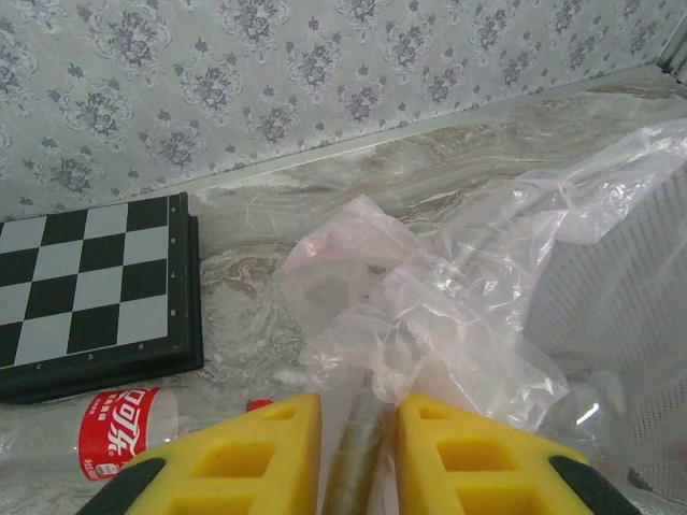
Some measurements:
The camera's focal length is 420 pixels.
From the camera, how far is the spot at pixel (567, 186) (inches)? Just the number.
4.4
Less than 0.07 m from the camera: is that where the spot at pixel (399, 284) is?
No
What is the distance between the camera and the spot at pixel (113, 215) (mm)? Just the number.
423
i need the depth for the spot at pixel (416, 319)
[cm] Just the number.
9.0
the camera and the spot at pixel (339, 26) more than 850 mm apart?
No
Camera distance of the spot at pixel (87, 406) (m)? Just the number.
0.306
